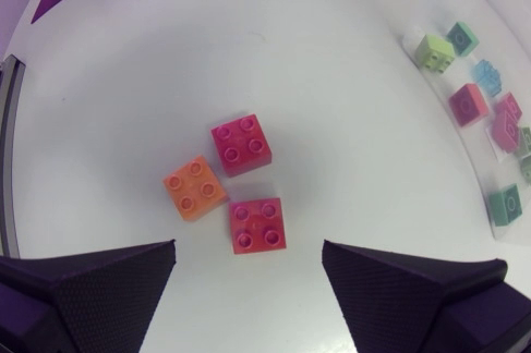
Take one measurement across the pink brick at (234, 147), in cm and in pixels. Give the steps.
Actual span ≈ 3.1 cm
Opposite edges: (218, 154), (264, 137)
Span in the image = √((264 - 218)² + (154 - 137)²) = 49 px
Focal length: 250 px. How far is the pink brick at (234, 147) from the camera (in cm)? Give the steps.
Depth = focal length · actual span / span in the image = 250 · 3.1 / 49 = 15.8 cm
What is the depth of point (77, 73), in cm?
20.7
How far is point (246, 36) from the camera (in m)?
0.198
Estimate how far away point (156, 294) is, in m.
0.085
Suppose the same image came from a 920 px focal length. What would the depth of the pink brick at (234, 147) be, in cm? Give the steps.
Depth = focal length · actual span / span in the image = 920 · 3.1 / 49 = 58.2 cm
